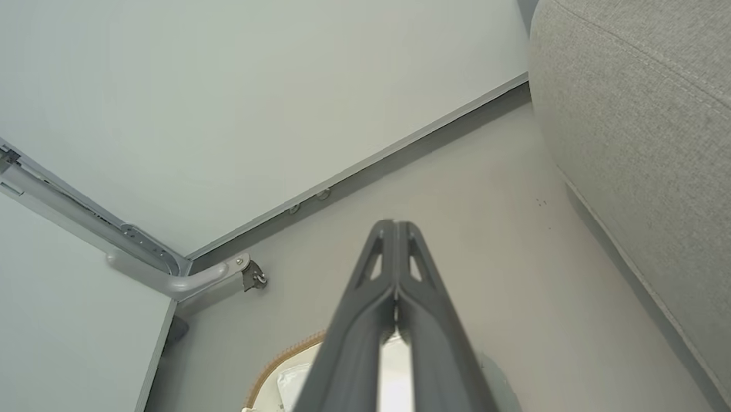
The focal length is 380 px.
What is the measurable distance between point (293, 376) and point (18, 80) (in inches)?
29.60

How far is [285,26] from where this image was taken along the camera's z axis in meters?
0.693

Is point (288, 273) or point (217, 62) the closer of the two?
point (217, 62)

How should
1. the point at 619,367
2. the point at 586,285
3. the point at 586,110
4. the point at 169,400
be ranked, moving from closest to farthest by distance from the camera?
the point at 586,110 → the point at 619,367 → the point at 586,285 → the point at 169,400

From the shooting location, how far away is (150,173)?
0.880m

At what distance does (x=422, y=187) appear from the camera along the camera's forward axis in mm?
841

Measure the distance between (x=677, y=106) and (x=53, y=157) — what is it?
106.9cm

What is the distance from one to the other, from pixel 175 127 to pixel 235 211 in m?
0.245

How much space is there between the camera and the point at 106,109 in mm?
775

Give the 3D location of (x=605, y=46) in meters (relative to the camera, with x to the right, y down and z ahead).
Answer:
(0.195, -0.130, 0.300)

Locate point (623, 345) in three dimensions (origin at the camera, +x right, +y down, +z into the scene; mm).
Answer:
(323, 173, 439)

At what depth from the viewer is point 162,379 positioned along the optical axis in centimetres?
91.0

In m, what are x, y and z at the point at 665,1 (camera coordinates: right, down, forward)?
(0.216, -0.148, 0.261)

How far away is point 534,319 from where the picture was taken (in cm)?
52.3

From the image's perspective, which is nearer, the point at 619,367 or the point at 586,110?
the point at 586,110

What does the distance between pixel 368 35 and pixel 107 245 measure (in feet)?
2.393

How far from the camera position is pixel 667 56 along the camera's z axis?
24.4cm

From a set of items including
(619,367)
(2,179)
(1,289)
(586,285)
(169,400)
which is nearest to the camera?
(619,367)

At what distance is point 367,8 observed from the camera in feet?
2.228

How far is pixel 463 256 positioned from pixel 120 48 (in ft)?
2.358

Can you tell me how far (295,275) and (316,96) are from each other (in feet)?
1.331

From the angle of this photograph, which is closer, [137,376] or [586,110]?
[586,110]

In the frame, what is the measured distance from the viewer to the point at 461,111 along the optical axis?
815 millimetres
